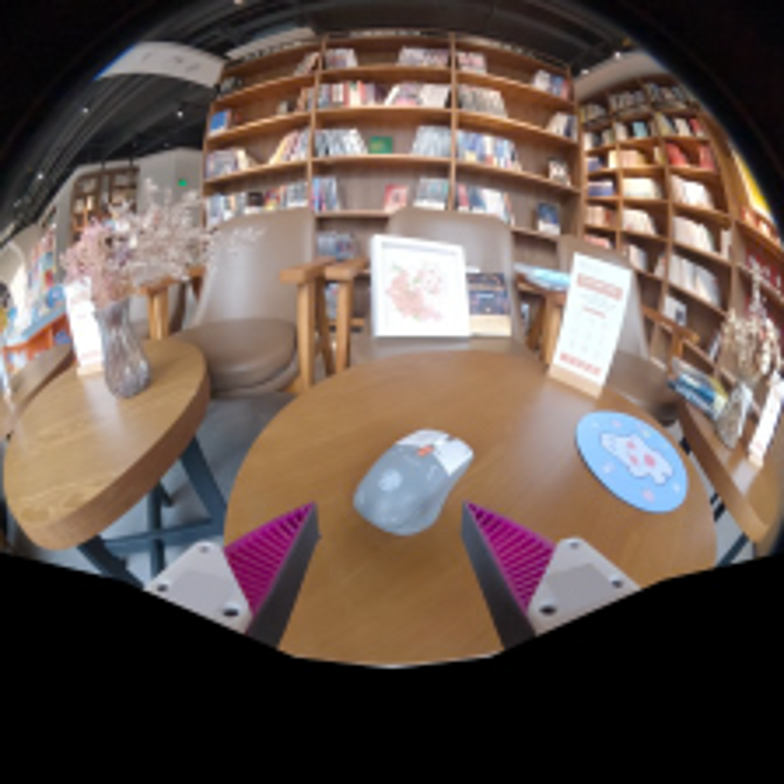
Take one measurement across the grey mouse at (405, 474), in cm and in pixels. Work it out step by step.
True span ≈ 6.5 cm
Opposite edges: (379, 459), (445, 499)
Span in pixels = sqrt((445 - 379)^2 + (499 - 459)^2) = 77 px
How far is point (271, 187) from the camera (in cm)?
167.4
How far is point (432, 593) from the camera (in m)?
0.179
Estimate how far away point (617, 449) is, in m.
0.310
